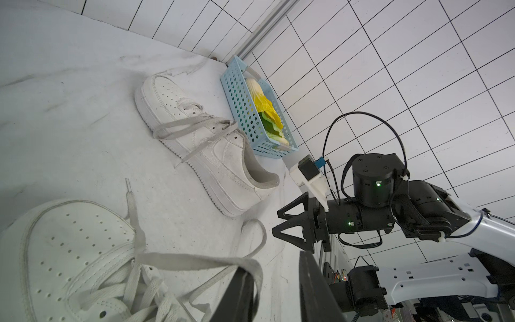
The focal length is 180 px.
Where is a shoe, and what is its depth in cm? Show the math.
Location: (206, 140)
Edge pixels: (148, 78), (259, 201)
Apparent span = √((259 − 148)² + (201 − 78)²) = 166 px
Actual span ≈ 26.0 cm
Distance = focal length × actual span ÷ apparent span = 180 × 26.0 ÷ 166 = 28.2 cm
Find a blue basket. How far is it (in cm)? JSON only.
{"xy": [265, 146], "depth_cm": 49.1}
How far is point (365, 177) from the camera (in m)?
0.246
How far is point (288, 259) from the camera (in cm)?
44.5
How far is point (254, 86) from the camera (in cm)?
57.6
